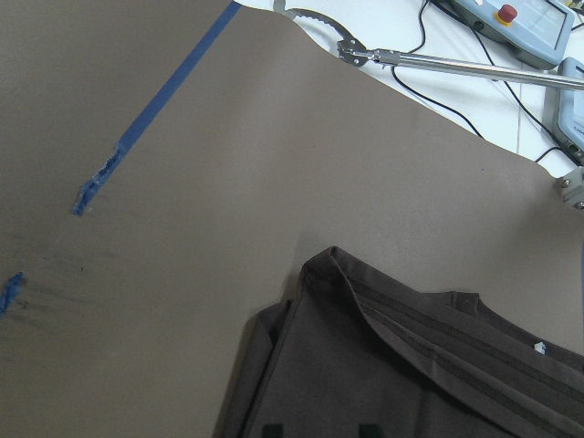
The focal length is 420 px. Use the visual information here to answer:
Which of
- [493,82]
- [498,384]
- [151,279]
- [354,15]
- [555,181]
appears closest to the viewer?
[151,279]

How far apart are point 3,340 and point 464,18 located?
0.79 m

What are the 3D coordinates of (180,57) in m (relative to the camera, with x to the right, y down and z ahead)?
(-0.091, -0.133, 0.345)

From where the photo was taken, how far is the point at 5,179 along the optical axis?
0.839ft

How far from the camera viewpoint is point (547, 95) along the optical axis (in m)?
0.71

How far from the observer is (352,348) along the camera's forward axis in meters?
0.28

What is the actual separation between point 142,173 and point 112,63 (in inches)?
3.93

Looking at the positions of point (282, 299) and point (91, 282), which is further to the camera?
point (282, 299)

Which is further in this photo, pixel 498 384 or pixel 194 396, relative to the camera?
pixel 498 384

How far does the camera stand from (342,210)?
0.33 m

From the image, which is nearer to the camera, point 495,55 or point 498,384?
point 498,384

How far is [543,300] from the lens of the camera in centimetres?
35.7

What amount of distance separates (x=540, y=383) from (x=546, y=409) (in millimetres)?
18

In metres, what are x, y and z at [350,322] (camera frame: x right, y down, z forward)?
(0.039, 0.068, 0.286)

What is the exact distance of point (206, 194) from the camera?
296 millimetres

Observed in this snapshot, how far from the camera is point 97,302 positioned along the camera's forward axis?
0.792ft

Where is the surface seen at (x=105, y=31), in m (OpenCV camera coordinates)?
(-0.147, -0.149, 0.332)

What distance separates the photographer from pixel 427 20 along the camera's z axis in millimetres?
697

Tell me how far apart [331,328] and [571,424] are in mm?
198

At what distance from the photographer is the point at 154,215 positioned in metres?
0.28

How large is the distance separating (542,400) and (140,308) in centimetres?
29.1

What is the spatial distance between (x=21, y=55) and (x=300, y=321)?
0.27 m

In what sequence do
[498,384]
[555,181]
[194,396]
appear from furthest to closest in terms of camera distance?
[555,181], [498,384], [194,396]
